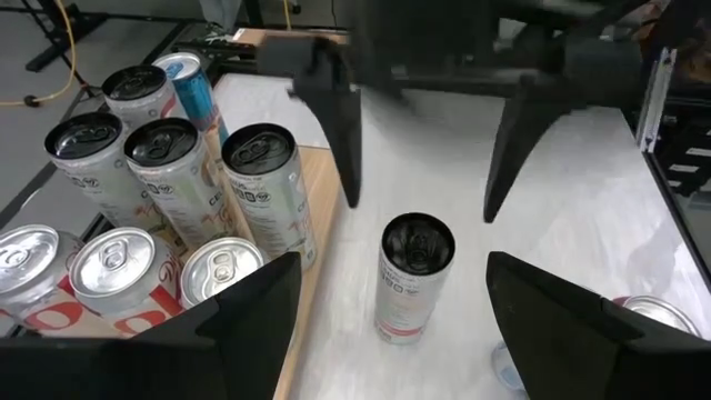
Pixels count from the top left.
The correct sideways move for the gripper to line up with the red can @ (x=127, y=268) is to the left.
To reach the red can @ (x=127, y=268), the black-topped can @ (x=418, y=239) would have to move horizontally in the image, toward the left.
